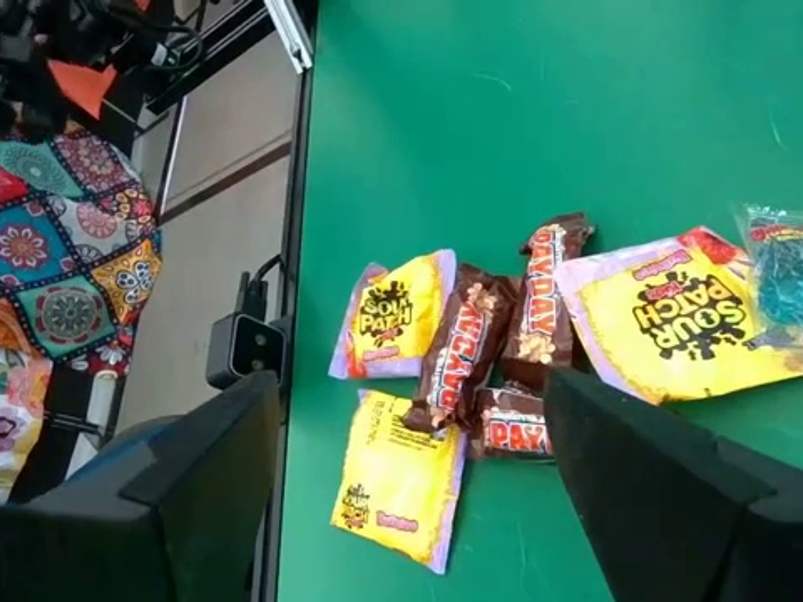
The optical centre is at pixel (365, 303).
Q1. Give three numbers, x, y, z, in centimeters: the position of the yellow Sour Patch packet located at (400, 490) relative to the camera, with axes x forward, y right, z down.
A1. [28.2, 2.0, 9.9]

